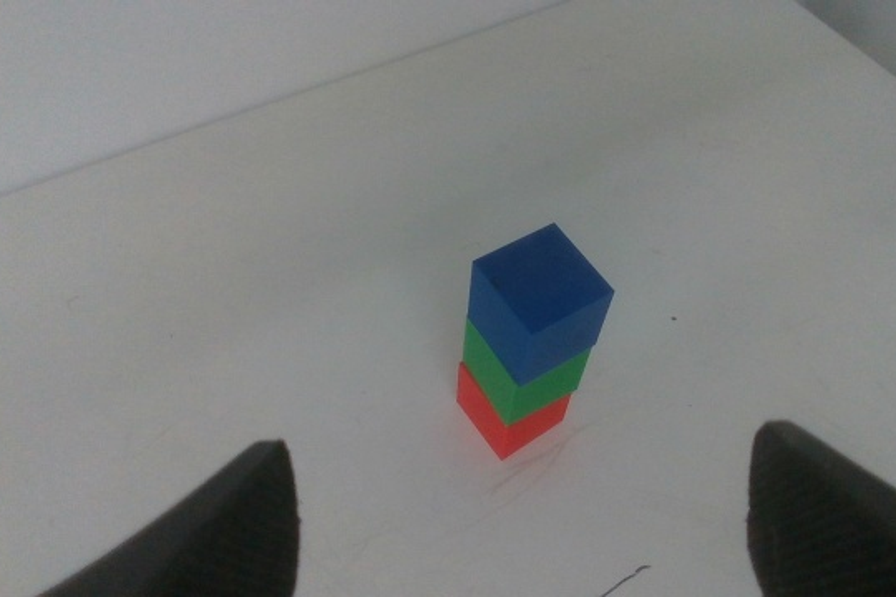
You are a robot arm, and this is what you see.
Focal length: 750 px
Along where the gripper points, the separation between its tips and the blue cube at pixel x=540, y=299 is 227 millimetres.
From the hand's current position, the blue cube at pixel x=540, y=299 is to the right.
